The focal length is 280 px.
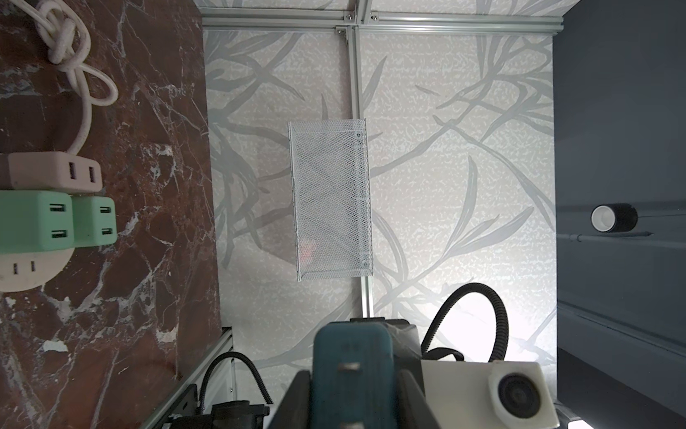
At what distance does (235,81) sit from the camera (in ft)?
2.434

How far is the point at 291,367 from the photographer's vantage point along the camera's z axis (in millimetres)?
753

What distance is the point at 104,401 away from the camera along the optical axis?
0.336m

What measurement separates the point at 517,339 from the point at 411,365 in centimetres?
81.6

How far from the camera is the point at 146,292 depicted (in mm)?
422

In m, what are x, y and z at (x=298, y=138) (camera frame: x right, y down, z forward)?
(-0.108, -0.172, 0.698)

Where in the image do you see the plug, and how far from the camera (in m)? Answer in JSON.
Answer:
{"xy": [352, 392], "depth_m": 0.082}

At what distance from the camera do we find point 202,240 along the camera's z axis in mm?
615

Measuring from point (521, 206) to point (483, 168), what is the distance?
0.155m

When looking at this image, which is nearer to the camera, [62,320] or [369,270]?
[62,320]

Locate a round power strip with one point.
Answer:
[19,276]

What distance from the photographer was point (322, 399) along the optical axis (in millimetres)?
82

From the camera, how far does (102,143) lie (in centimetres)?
36.4

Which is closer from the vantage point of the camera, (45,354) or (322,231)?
(45,354)

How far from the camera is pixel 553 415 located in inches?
5.70

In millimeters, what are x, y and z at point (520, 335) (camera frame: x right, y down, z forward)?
(527, 335, 783)

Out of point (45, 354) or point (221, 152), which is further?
point (221, 152)

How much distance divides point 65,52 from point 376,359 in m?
0.398

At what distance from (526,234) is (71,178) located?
931 millimetres
